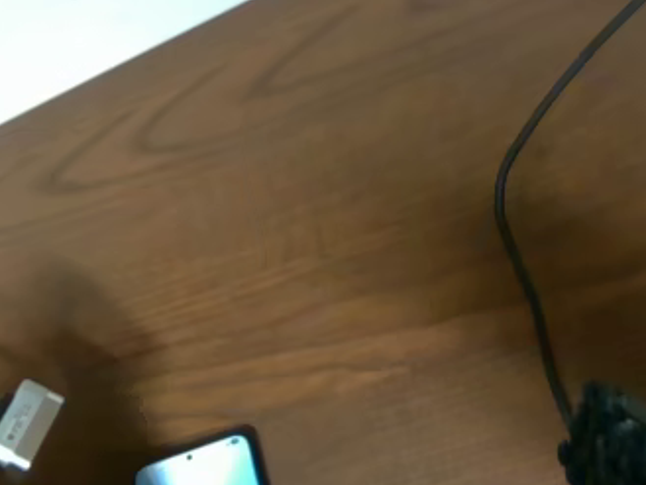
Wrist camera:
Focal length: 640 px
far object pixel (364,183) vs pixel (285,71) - Pixel (285,71)
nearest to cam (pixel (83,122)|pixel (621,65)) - Pixel (621,65)
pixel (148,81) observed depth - 543 mm
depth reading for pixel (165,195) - 475 mm
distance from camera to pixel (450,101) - 430 mm
